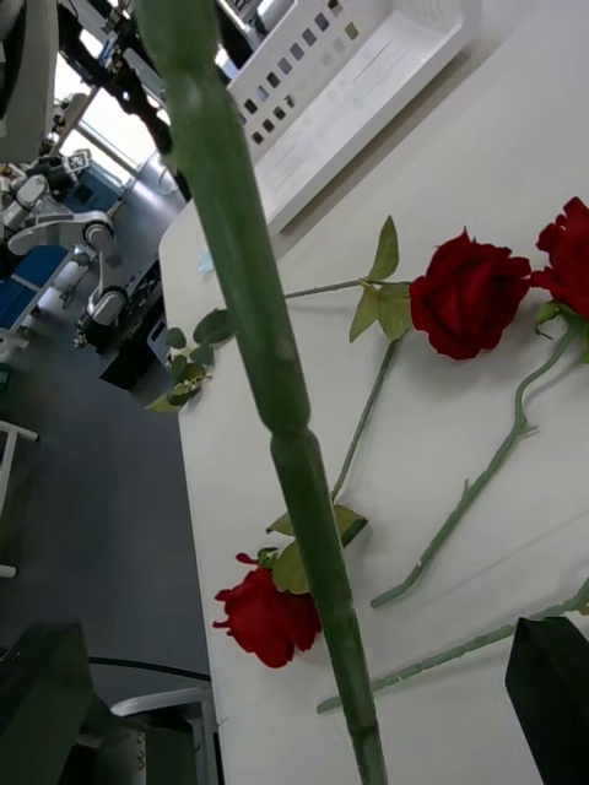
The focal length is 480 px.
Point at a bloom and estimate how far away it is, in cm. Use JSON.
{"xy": [257, 615], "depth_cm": 33.7}
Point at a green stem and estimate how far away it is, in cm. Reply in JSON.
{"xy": [520, 423], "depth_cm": 32.4}
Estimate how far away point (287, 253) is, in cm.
63.1
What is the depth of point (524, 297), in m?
0.365
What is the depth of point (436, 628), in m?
0.309
